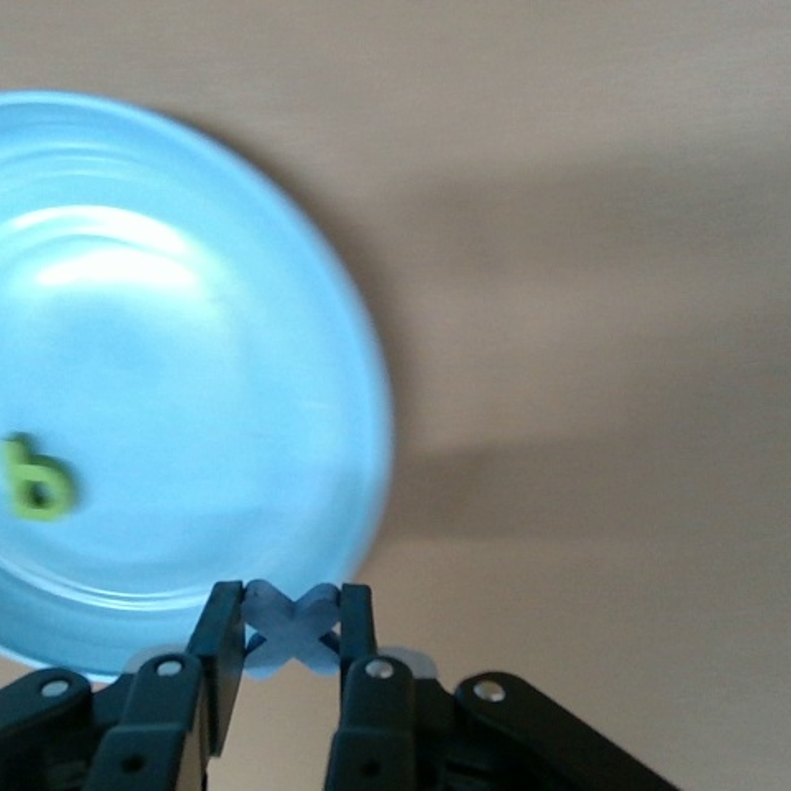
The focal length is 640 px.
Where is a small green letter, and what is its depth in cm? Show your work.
Location: (40, 478)
Opposite edges: (8, 481), (68, 471)
Apparent span = √((68 - 8)² + (481 - 471)²) = 61 px
Actual span ≈ 2.3 cm
Distance from the camera = focal length × actual span / apparent span = 640 × 2.3 / 61 = 24.1 cm
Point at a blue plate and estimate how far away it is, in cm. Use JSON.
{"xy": [96, 379], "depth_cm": 22.2}
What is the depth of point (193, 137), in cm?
16.9
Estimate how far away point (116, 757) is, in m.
0.09
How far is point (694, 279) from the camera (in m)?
0.19
